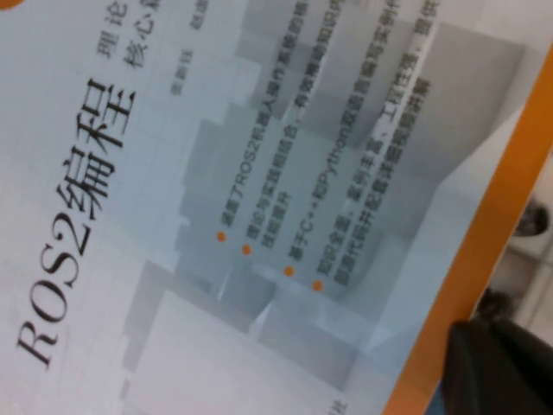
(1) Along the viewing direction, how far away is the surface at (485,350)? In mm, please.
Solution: 99 millimetres
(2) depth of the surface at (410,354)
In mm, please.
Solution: 122 millimetres
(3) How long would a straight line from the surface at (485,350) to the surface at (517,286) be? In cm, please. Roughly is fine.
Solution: 5 centimetres
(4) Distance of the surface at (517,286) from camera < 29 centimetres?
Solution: yes
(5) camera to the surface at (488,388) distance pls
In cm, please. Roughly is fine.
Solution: 9 centimetres
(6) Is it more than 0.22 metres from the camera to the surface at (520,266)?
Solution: no
